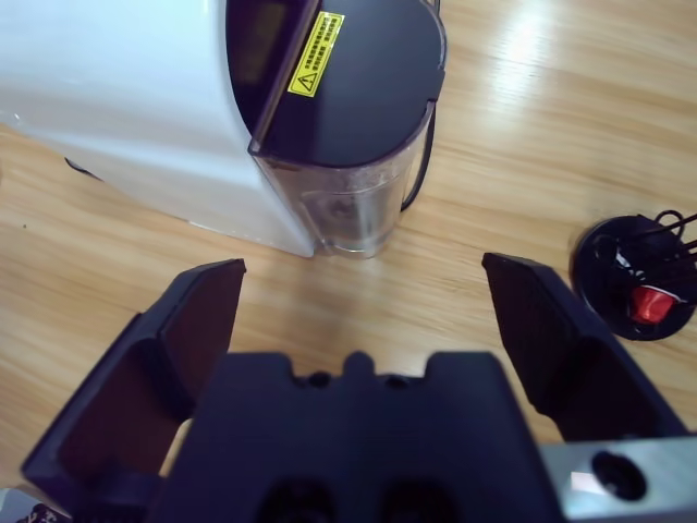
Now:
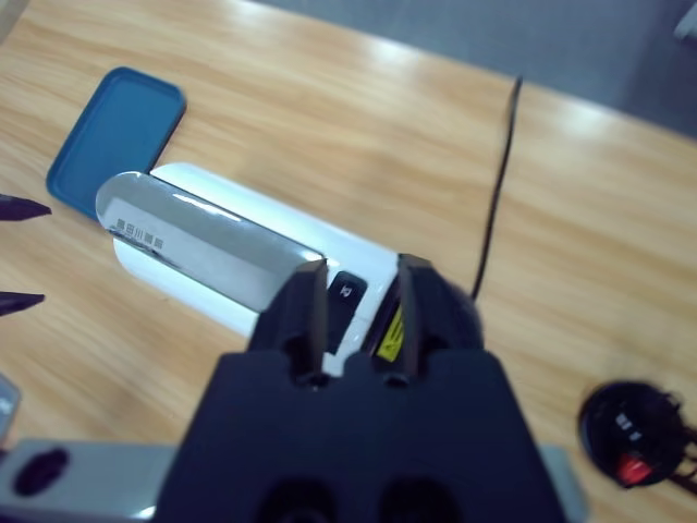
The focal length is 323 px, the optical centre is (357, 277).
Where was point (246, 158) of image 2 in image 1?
hidden
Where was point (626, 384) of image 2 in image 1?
[615, 220]
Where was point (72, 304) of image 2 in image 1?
out of view
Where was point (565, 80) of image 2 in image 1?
hidden
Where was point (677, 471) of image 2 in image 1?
[696, 312]
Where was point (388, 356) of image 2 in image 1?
[304, 95]
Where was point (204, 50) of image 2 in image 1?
out of view
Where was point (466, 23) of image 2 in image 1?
out of view
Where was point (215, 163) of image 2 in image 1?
hidden
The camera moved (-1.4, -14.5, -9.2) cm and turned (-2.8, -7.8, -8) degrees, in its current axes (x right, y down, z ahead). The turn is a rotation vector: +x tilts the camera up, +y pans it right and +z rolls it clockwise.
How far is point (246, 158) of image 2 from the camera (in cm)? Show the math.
Same point in image 1: hidden, so can't triangulate
Estimated depth ≈ 47.1 cm
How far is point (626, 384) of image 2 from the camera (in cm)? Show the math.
Same point in image 1: (615, 220)
Lens distortion: small
Without the rotation = (615, 220) rotated by (2.8, 7.8, 8) degrees = (707, 240)
Disparity in y = 240 − 384 = -144 px
Pixels from centre = 240 − 277 = -37 px
Depth = (focal length × move down − pixels from centre × move ahead) / disparity = (323 × (-14.5) − (-37) × (-9.2)) / (-144) = (-4683.5 − 340.4) / (-144) = -5023.9 / (-144) = 34.9 cm
